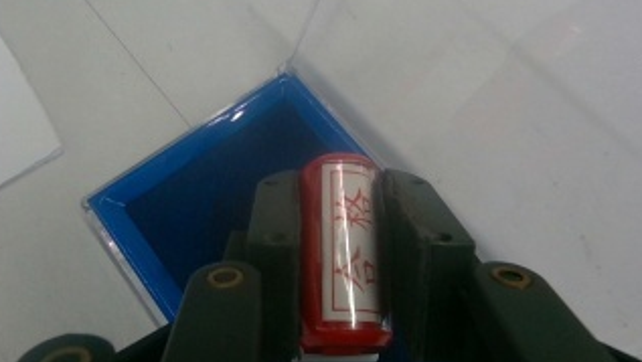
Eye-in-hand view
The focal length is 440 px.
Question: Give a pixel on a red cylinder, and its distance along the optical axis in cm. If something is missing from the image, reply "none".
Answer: (341, 245), 7.4 cm

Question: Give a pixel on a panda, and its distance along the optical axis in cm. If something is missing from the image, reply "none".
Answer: none

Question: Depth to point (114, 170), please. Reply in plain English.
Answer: Looks like 15.7 cm.

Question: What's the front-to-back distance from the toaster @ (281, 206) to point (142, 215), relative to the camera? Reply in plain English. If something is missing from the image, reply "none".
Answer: none

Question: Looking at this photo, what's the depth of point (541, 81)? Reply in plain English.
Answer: Close to 19.1 cm.

